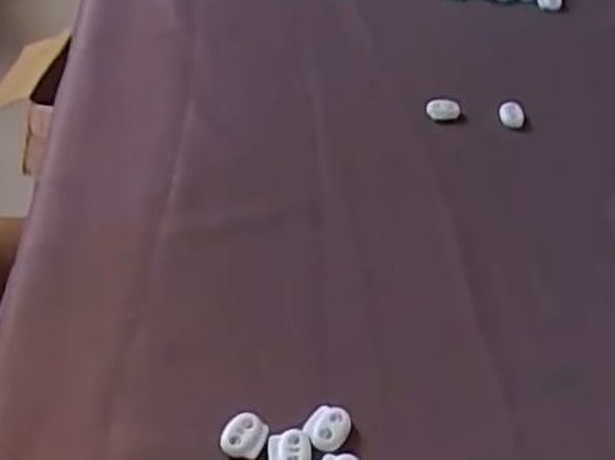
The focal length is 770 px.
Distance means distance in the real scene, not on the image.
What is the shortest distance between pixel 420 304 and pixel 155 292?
0.472 ft

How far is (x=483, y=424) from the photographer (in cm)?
36.8

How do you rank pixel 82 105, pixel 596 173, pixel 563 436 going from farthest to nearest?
pixel 82 105, pixel 596 173, pixel 563 436

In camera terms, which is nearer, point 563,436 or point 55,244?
point 563,436

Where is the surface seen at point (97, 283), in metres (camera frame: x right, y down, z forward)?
(-0.116, 0.030, 0.425)

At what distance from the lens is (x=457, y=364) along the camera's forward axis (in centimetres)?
38.9

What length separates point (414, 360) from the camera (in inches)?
15.39

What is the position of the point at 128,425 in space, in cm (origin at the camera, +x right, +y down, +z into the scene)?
(-8.5, 9.3, 36.3)

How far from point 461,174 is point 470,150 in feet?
0.097

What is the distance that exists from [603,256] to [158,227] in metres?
0.254

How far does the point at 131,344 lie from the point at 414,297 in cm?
15.2

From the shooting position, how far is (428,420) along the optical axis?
36.7cm

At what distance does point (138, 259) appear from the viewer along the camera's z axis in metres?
0.435

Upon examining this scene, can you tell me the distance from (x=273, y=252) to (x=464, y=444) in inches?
6.02

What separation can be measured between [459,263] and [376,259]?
46 millimetres

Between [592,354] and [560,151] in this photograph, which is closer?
[592,354]

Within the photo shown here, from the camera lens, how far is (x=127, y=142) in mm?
547

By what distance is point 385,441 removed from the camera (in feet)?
1.172

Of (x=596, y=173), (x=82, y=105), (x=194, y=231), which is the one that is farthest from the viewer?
(x=82, y=105)

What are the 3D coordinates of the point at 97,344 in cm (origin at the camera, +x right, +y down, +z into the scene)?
(-10.8, 5.9, 39.3)

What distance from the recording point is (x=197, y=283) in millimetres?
421

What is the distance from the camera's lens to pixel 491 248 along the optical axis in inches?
17.34

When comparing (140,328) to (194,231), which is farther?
(194,231)
